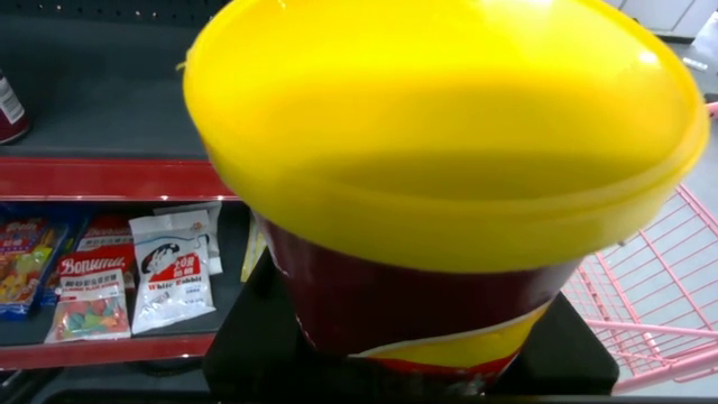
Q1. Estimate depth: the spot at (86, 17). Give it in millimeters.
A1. Around 527 millimeters

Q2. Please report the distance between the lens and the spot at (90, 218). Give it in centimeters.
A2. Around 76.3 centimeters

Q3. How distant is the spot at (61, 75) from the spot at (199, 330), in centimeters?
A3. Around 45.4 centimeters

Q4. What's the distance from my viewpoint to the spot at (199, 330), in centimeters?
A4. Around 66.9 centimeters

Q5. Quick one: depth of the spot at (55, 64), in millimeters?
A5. Around 441 millimeters

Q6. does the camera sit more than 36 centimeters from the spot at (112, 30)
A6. Yes

